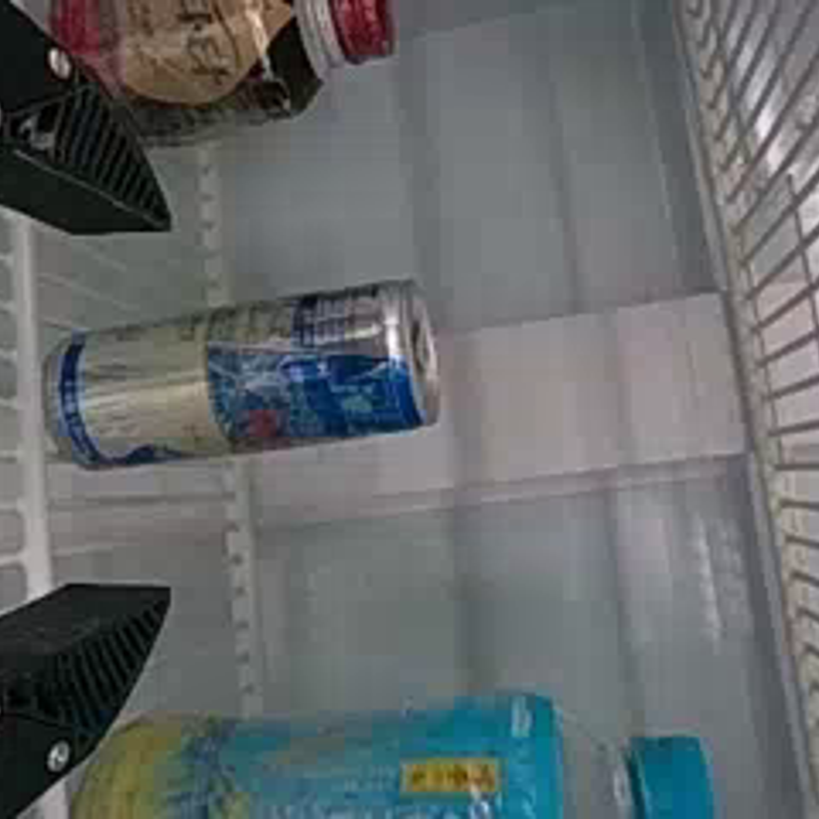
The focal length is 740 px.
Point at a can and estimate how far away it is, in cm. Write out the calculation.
Pixel: (305, 370)
Endpoints: (230, 309), (251, 450)
Size in pixels = √((251 − 230)² + (450 − 309)²) = 143 px
True size ≈ 4.9 cm
Distance from the camera = focal length × true size ÷ size in pixels = 740 × 4.9 ÷ 143 = 25.4 cm
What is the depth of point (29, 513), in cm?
24.3
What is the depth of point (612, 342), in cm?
38.7
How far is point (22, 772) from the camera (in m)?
0.116
